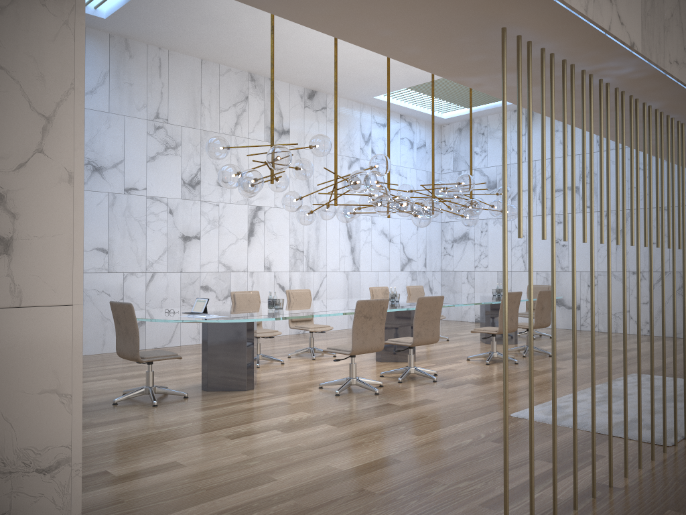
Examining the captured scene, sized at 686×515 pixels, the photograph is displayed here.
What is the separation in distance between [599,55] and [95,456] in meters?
4.14

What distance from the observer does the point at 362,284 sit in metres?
13.2

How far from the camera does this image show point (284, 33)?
9.33 m

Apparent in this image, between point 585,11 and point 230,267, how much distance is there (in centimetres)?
875

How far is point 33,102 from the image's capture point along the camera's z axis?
1102 millimetres

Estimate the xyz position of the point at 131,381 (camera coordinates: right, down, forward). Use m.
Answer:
(-2.46, 1.45, 6.91)

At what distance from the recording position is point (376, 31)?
297 centimetres

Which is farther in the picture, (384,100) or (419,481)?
(384,100)

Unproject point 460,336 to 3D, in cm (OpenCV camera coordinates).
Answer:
(226, 153, 1144)

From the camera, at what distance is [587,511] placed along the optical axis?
3224 millimetres

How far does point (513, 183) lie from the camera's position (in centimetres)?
1382

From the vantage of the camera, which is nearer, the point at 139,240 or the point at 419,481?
the point at 419,481

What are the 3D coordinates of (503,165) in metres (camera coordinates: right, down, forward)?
(0.75, -0.43, 2.78)

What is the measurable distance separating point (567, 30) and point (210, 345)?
4.75 meters

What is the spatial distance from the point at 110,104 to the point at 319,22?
24.5 ft

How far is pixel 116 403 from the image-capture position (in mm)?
5768

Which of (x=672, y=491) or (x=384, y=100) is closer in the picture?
(x=672, y=491)

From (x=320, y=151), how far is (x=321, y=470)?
14.3 feet

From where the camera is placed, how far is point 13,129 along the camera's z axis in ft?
3.53

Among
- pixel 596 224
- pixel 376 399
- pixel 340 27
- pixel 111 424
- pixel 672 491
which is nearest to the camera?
pixel 340 27

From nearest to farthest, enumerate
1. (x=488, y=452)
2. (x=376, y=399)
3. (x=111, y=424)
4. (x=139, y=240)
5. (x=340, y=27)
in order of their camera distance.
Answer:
(x=340, y=27) → (x=488, y=452) → (x=111, y=424) → (x=376, y=399) → (x=139, y=240)

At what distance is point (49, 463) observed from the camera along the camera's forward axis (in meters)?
1.11

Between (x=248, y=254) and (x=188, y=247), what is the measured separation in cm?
125
